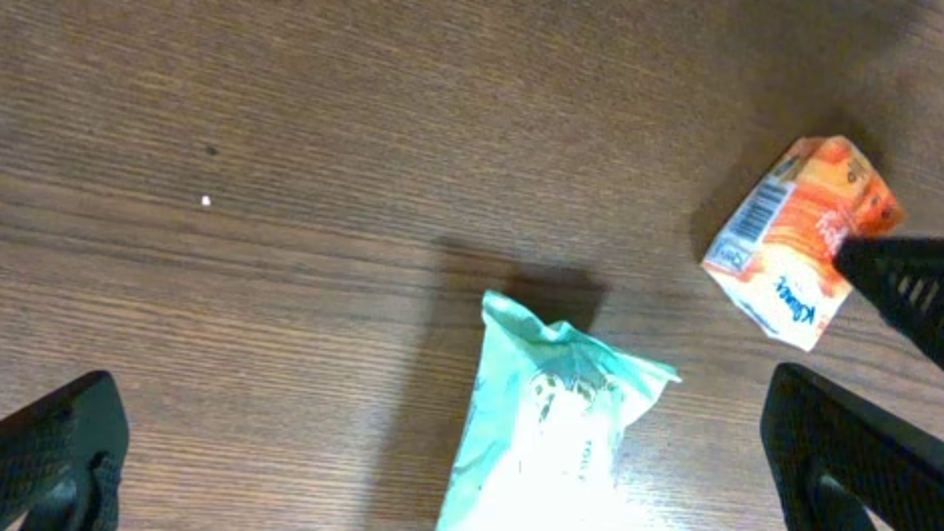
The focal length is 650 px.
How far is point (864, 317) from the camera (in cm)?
30.8
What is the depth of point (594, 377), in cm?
22.8
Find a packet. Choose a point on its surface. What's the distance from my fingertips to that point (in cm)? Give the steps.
Where the fingertips would meet: pixel (441, 406), depth ≈ 9.5 cm
Packet: pixel (822, 201), depth ≈ 25.9 cm
Ahead = object depth - fingertip depth = 25.9 - 9.5 = 16.4 cm
Right of the fingertips ≈ 15.1 cm
Down from the fingertips ≈ -2.4 cm
Straight-line distance = √(ahead² + right² + down²) = √(16.4² + 15.1² + (-2.4)²) = 22.4 cm
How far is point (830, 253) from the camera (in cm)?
26.0
